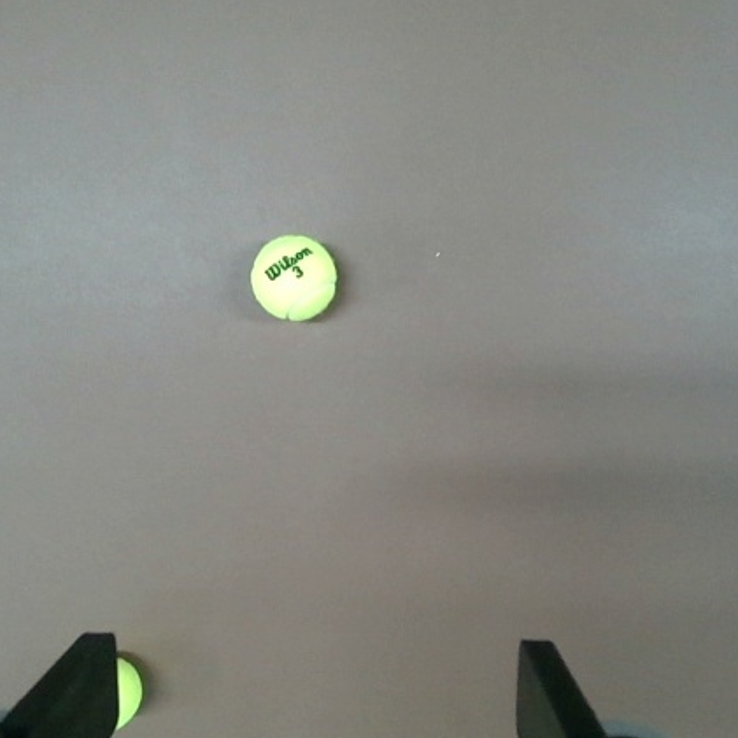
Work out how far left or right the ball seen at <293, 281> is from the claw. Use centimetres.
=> About 4.3 centimetres left, I think.
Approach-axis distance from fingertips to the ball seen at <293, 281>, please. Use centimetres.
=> Around 37.9 centimetres to go.
